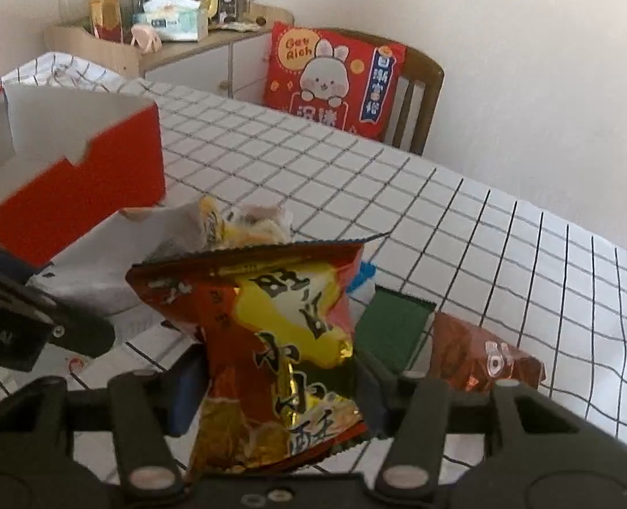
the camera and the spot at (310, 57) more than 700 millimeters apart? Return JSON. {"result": true}
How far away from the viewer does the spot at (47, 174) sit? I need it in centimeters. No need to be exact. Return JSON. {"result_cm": 26}
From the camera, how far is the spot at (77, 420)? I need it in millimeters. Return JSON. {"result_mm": 78}
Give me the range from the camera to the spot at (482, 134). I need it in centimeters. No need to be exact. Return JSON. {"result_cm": 106}
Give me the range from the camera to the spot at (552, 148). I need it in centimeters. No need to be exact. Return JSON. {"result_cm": 99}
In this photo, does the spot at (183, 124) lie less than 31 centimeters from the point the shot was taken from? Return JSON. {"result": false}
